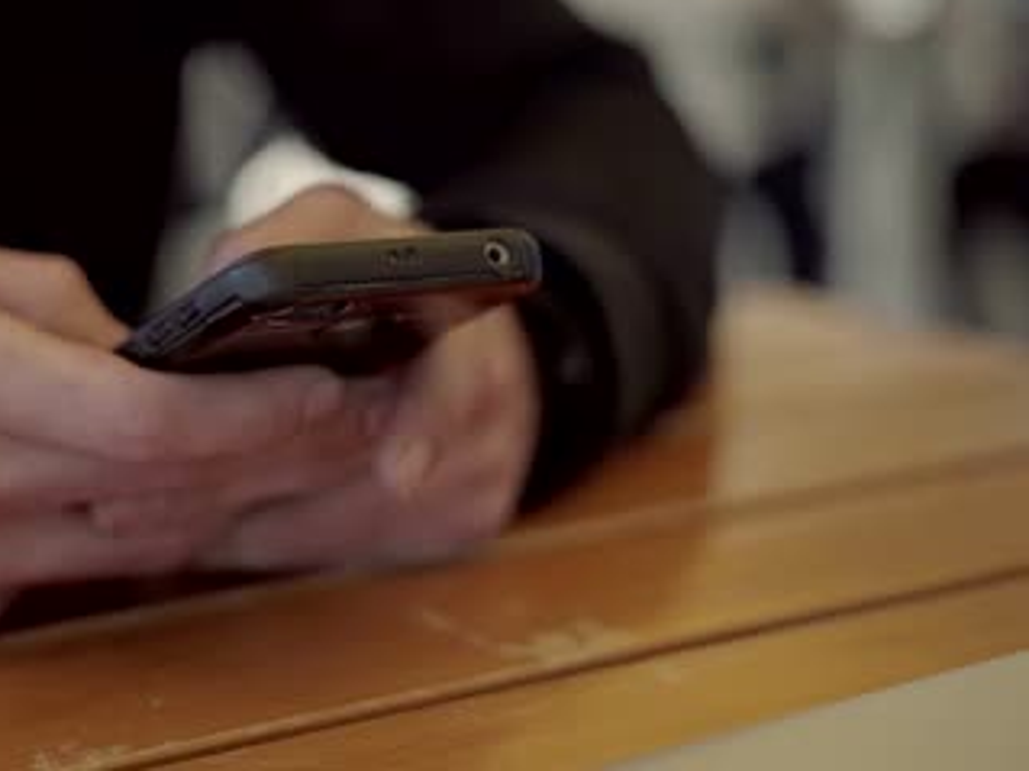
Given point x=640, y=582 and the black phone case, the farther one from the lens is point x=640, y=582.
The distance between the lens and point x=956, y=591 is 86 centimetres.
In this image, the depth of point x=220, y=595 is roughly 88 centimetres.
